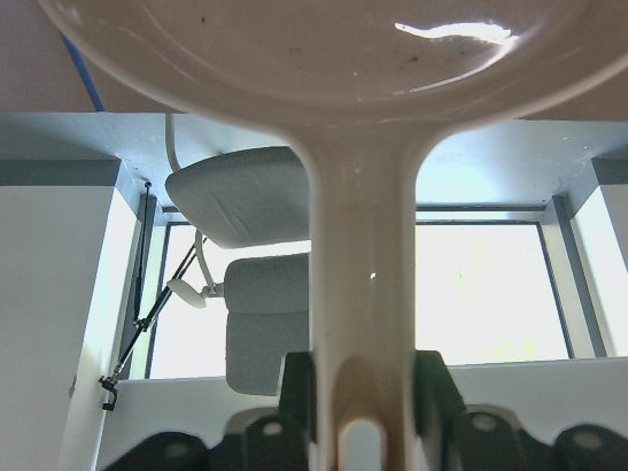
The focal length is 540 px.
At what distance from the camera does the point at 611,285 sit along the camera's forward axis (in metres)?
1.882

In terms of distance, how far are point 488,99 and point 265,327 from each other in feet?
4.956

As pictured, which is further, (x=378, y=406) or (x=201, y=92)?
(x=201, y=92)

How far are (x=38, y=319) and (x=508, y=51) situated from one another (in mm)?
1809

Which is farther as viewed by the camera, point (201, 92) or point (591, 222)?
point (591, 222)

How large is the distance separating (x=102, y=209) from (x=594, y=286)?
1829mm

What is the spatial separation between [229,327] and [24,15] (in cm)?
123.9

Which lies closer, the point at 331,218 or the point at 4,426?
the point at 331,218

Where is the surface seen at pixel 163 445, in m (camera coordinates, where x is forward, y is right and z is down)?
(0.102, -0.028, 0.040)

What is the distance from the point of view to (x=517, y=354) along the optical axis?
6.847 feet

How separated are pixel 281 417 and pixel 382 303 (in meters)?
0.049

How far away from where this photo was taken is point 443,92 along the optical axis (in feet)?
0.616

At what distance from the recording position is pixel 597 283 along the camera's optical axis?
6.515 ft

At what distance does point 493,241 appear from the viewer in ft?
7.551

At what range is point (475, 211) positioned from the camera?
230.4 centimetres

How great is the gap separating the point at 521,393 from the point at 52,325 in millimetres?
1521

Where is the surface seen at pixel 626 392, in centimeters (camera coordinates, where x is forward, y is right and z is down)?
(171.4, 101.7, 51.1)

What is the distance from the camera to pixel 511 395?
68.45 inches

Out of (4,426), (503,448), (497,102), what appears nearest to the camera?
(503,448)

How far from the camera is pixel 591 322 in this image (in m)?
2.009

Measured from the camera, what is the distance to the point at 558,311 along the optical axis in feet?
7.066

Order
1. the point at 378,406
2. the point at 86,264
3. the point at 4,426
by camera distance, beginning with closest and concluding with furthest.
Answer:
the point at 378,406, the point at 4,426, the point at 86,264

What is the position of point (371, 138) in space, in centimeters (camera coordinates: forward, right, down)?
(15.6, 1.7, -2.8)
